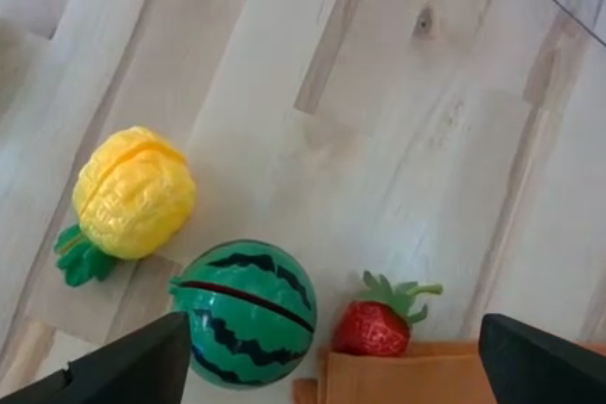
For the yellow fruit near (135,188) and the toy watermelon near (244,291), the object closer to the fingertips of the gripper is the toy watermelon.
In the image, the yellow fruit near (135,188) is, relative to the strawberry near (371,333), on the left.
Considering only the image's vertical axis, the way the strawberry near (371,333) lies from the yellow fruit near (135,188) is down.
